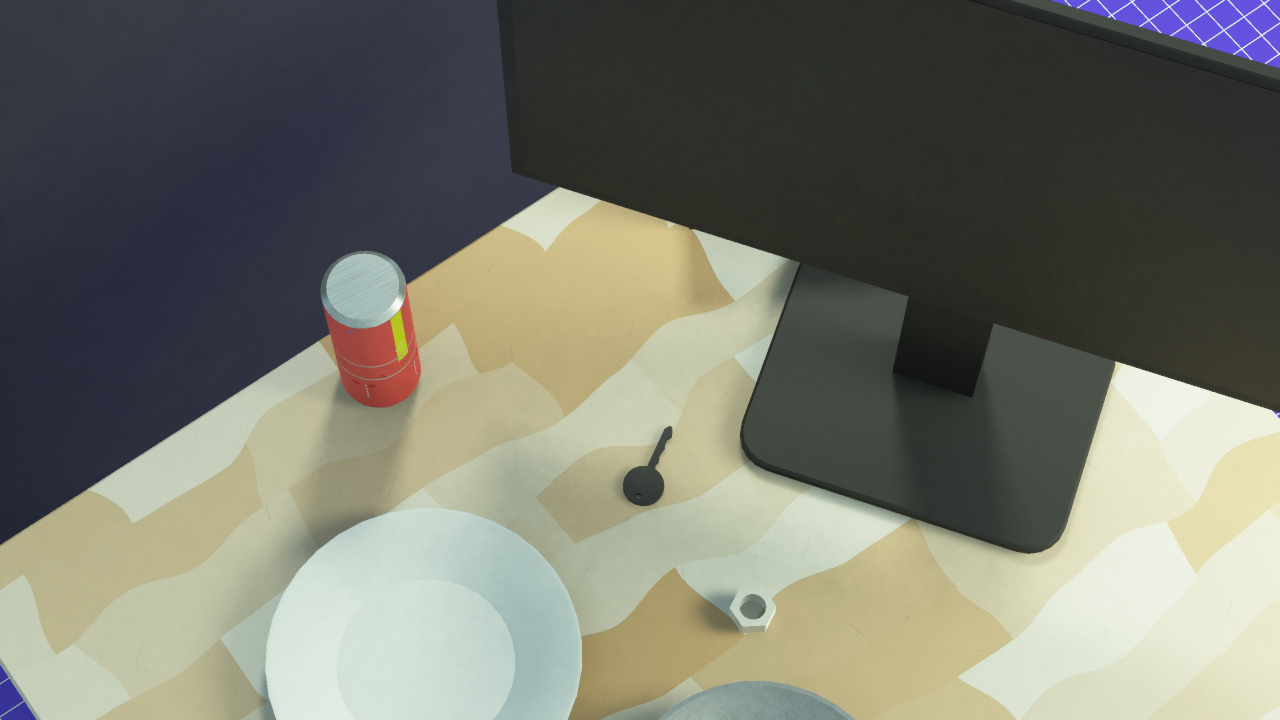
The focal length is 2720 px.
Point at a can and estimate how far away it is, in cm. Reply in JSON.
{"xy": [371, 328], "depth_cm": 167.4}
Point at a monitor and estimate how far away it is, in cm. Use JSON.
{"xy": [938, 206], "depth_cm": 154.8}
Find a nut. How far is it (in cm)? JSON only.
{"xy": [752, 623], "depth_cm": 171.7}
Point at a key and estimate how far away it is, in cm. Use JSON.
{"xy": [647, 477], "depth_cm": 176.9}
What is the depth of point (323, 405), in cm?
179.3
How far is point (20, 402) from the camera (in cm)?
228.7
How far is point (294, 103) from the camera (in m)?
2.180
